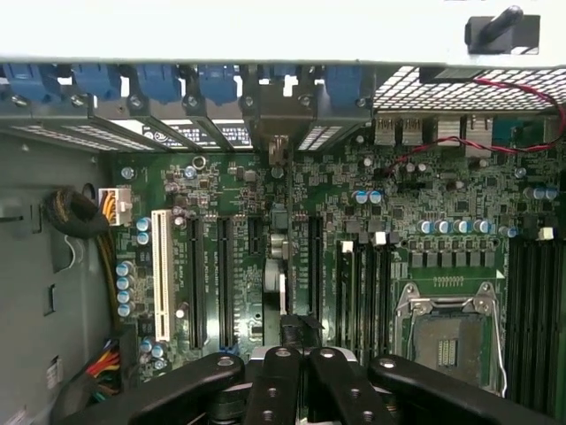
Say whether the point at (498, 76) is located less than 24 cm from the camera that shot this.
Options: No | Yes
Yes
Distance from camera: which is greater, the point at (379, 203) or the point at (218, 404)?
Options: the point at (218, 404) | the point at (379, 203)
the point at (379, 203)
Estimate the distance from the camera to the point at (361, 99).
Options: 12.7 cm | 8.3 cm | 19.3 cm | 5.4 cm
12.7 cm
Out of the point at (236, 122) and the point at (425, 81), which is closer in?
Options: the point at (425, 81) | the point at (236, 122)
the point at (425, 81)
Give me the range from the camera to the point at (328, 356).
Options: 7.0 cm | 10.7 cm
10.7 cm
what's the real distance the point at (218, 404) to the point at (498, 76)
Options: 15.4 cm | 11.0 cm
15.4 cm
